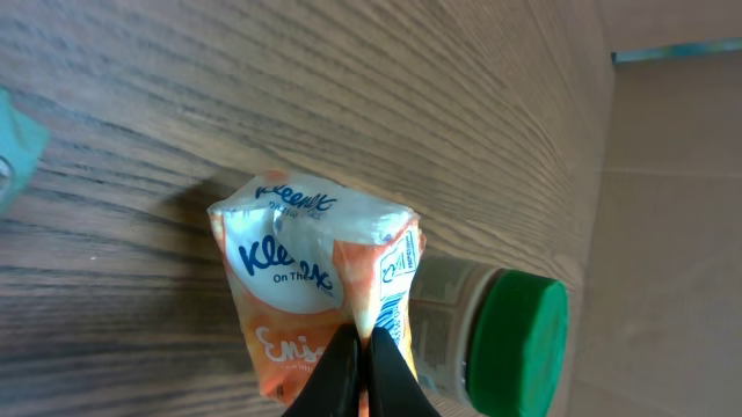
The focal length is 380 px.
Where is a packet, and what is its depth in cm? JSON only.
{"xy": [320, 243], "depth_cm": 9.3}
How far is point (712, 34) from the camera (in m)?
0.582
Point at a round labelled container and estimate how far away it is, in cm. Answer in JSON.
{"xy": [488, 311], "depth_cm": 15.0}
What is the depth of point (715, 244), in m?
0.568
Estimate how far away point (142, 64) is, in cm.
10.8
